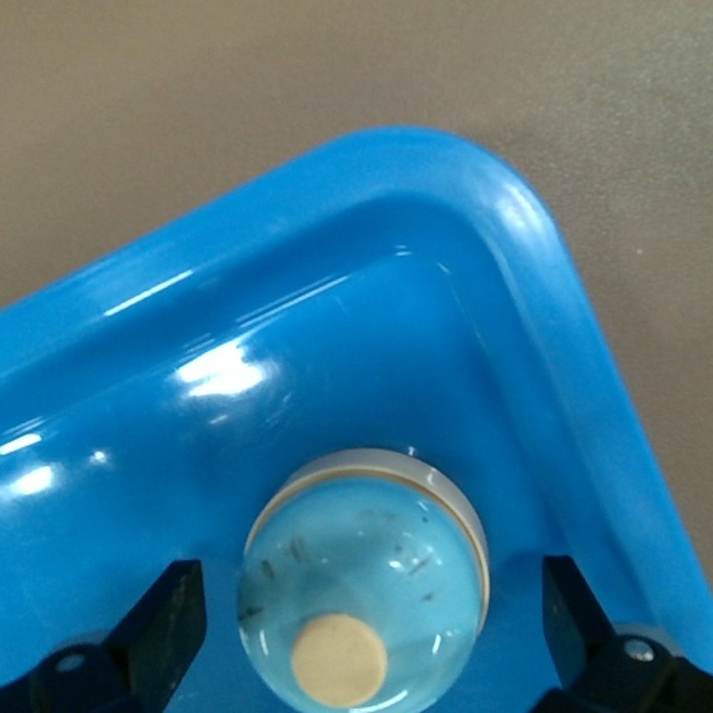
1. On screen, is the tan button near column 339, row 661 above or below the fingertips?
below
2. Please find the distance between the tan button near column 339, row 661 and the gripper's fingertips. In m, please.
0.05 m
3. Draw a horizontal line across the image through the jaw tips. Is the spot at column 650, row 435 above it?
yes
